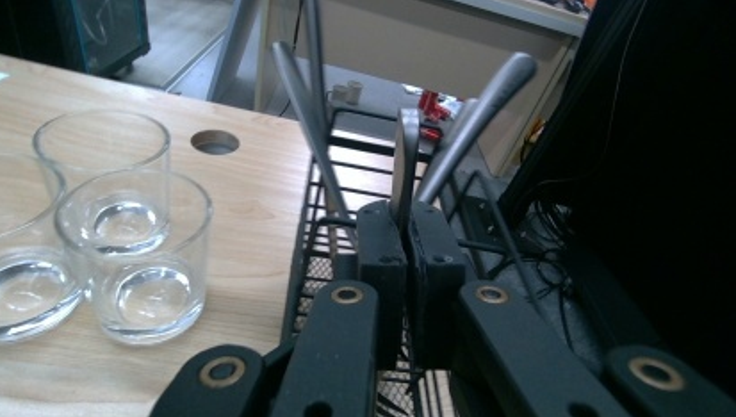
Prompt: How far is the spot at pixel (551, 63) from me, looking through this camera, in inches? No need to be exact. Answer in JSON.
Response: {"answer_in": 62}

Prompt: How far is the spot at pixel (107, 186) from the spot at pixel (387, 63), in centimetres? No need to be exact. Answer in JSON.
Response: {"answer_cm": 149}

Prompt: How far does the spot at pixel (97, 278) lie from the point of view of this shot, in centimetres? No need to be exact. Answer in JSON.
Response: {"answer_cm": 19}

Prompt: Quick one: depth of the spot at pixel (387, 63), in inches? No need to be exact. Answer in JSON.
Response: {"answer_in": 62}

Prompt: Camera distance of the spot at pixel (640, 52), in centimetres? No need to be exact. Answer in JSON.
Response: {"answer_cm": 106}

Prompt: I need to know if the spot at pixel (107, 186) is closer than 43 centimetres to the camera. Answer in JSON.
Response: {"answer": true}

